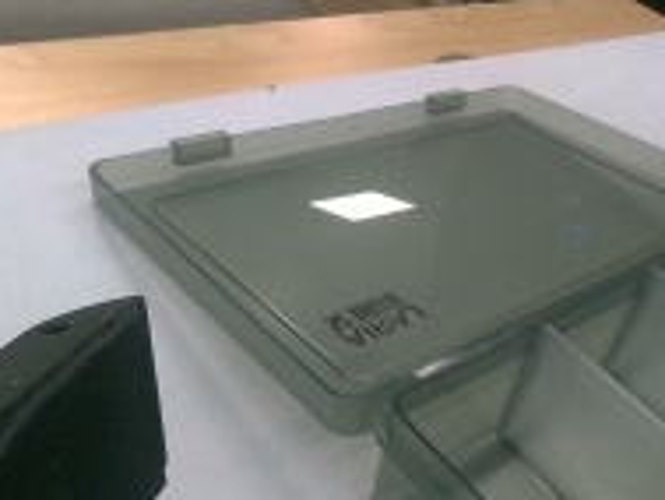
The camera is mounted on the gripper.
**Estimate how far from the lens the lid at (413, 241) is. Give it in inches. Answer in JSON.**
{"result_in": 10.5}

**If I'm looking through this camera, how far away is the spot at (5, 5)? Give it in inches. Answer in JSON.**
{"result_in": 76.1}

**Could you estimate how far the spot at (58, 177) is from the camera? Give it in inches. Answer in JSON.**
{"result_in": 10.5}

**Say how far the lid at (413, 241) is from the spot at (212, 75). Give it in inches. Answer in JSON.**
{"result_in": 6.6}

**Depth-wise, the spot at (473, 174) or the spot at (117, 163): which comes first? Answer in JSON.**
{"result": "spot at (117, 163)"}

